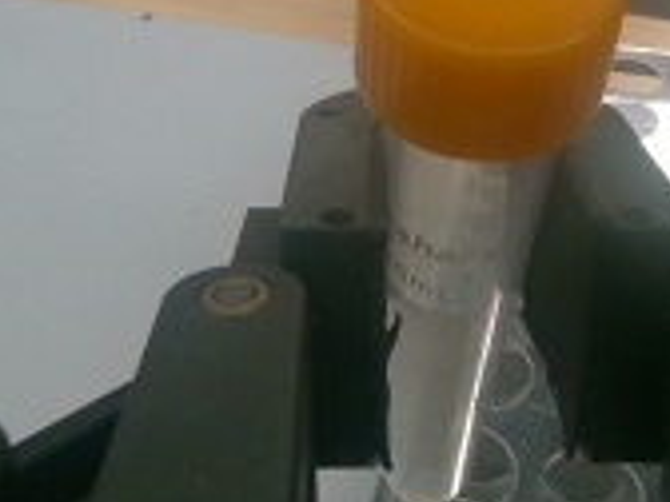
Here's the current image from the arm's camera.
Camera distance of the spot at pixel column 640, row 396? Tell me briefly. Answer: Looking through the camera, the spot at pixel column 640, row 396 is about 7.9cm away.
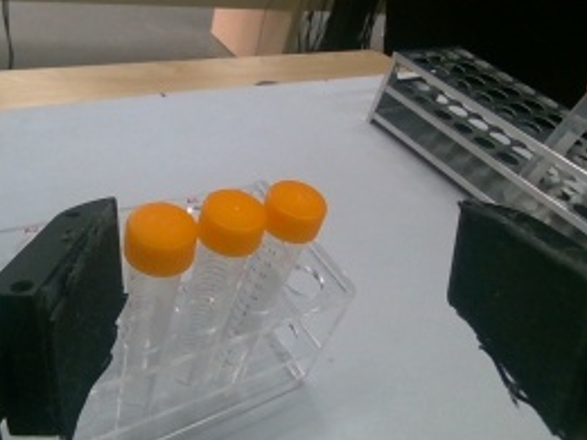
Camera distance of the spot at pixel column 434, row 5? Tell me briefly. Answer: Looking through the camera, the spot at pixel column 434, row 5 is about 136.5cm away.
